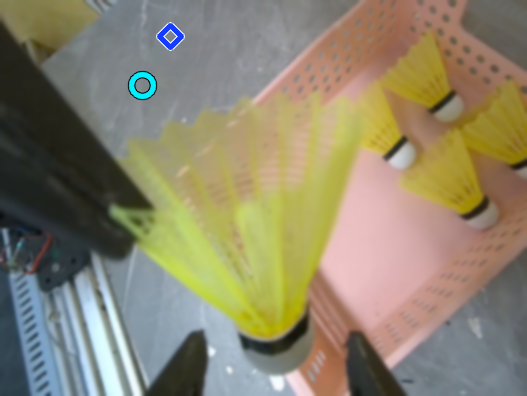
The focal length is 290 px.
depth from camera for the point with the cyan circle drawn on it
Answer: 42.3 centimetres
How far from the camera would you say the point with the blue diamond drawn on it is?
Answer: 43.0 centimetres
